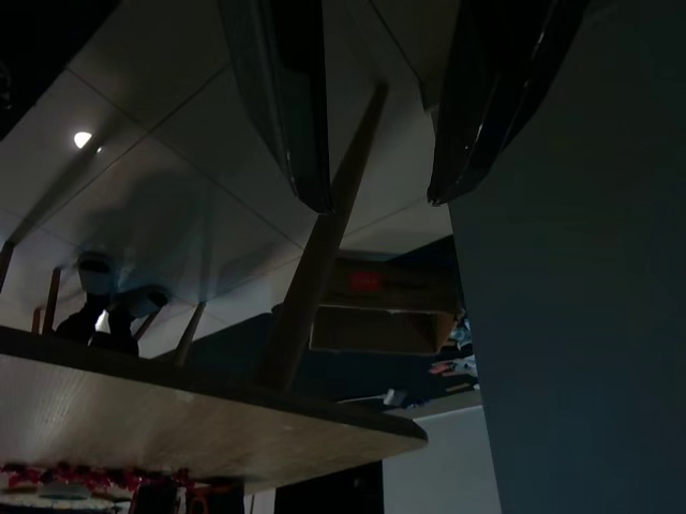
The camera is separated from pixel (375, 29) by 0.836 m.
Out of pixel (103, 159) and pixel (353, 147), closest to the camera is pixel (353, 147).
Between pixel (144, 404) and pixel (179, 118), the more distant from the lens is pixel (179, 118).
Measured point to point, pixel (144, 404) and pixel (104, 156) are 0.936 m apart.
The distance between the lens and pixel (490, 301) is 0.572 m.
From the viewpoint of this photo, pixel (104, 156) is 1.090 m away.
The distance from pixel (490, 301) to pixel (179, 118) is 0.802 m.
